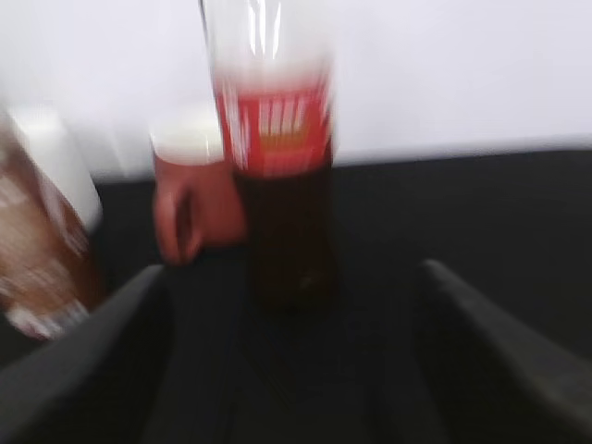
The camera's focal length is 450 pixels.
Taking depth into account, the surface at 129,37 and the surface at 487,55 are 0.340 meters apart.
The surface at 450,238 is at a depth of 0.364 meters.
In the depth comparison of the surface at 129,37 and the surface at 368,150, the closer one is the surface at 129,37.
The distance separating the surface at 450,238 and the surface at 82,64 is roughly 0.370 meters.
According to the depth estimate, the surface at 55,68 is 0.437 meters from the camera.
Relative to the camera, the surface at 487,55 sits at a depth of 0.446 meters.
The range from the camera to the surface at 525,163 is 0.442 meters.
